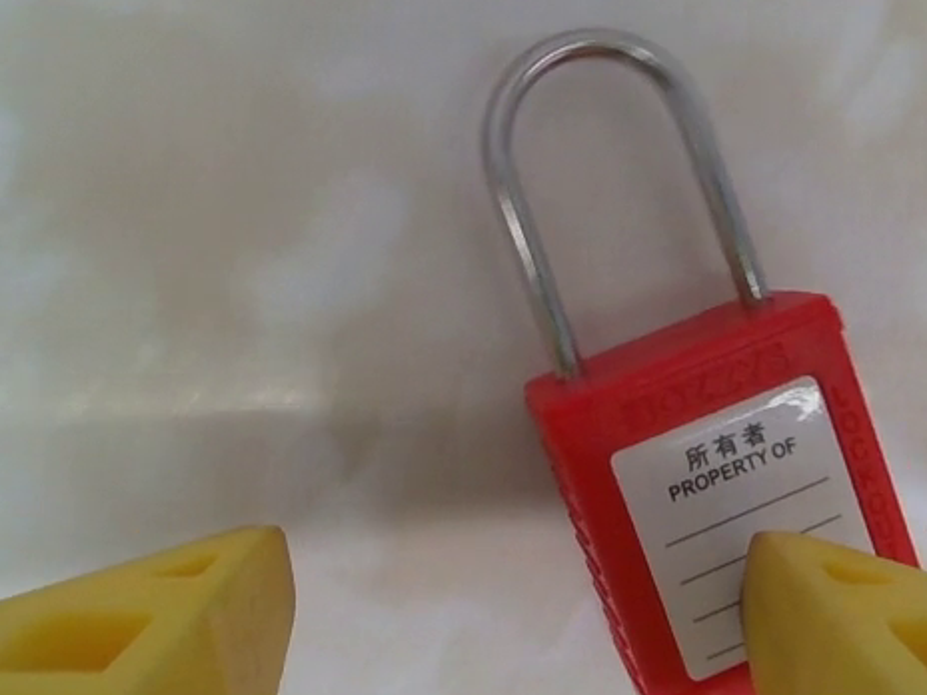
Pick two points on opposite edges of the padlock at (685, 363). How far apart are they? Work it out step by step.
Physical size ≈ 3.9 cm
Endpoints: (537, 418), (835, 309)
Size in pixels = √((835 − 537)² + (418 − 309)²) = 317 px
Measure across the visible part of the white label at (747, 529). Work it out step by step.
Physical size ≈ 2.7 cm
Endpoints: (650, 565), (853, 491)
Size in pixels = √((853 − 650)² + (565 − 491)²) = 216 px
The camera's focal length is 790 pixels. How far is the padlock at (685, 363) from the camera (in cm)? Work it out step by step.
Distance from the camera = focal length × physical size ÷ size in pixels = 790 × 3.9 ÷ 317 = 9.7 cm
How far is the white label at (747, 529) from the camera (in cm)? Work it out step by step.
Distance from the camera = focal length × physical size ÷ size in pixels = 790 × 2.7 ÷ 216 = 9.9 cm
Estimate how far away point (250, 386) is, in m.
0.10
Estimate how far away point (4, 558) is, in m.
0.10
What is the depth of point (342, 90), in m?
0.10
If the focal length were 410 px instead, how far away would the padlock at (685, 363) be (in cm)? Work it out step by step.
Distance from the camera = focal length × physical size ÷ size in pixels = 410 × 3.9 ÷ 317 = 5.0 cm
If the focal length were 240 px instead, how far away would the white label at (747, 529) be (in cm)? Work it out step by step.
Distance from the camera = focal length × physical size ÷ size in pixels = 240 × 2.7 ÷ 216 = 3.0 cm
